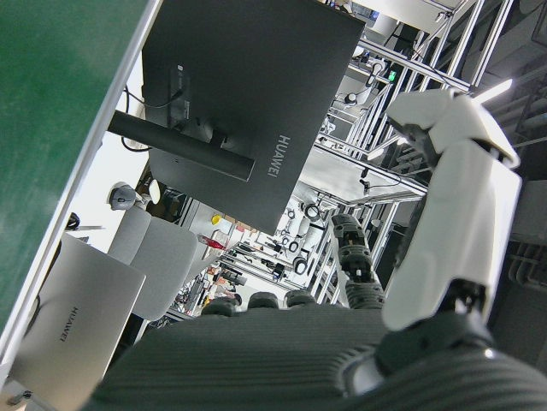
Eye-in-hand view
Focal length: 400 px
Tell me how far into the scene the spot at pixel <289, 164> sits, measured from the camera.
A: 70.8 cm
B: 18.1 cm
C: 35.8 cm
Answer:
A
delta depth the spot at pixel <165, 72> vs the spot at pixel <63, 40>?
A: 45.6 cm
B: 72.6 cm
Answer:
A
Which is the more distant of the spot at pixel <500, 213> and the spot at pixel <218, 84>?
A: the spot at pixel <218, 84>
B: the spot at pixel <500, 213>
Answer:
A
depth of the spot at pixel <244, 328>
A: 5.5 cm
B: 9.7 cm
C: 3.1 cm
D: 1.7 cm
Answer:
B
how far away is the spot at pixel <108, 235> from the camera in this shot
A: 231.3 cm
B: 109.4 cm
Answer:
B
